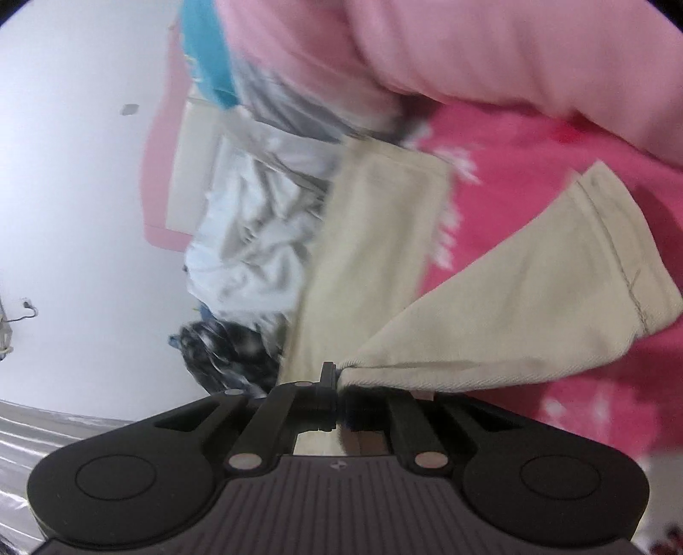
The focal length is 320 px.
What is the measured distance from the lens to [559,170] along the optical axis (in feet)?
0.534

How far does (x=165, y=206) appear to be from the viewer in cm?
123.6

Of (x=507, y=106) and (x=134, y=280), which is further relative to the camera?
(x=134, y=280)

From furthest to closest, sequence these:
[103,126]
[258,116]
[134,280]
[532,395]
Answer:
[134,280] > [103,126] > [258,116] > [532,395]

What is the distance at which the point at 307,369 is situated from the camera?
43.7cm

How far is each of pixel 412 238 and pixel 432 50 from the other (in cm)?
18.5

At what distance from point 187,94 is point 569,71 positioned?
131.3cm

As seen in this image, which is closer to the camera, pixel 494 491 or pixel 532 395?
pixel 494 491

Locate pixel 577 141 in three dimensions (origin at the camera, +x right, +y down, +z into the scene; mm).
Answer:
(151, -99, 145)

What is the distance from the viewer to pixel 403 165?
1.028ft

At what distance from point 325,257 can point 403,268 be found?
4.60 inches

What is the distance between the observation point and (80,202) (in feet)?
3.485

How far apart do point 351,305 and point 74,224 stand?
1556 mm

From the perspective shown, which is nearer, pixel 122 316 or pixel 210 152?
pixel 210 152

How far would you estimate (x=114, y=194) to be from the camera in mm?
1116

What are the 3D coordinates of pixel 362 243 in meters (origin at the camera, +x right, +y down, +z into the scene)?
(0.020, -0.055, 0.342)

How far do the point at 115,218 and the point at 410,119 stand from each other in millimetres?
1438

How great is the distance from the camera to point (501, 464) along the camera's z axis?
53mm

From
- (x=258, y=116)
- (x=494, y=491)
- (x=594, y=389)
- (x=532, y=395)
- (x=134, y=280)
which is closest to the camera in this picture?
(x=494, y=491)

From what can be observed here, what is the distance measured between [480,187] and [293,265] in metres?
0.314

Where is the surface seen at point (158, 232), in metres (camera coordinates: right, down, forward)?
(-0.876, -0.299, 1.302)

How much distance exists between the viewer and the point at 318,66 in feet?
0.711

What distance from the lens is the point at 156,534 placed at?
3.2 centimetres
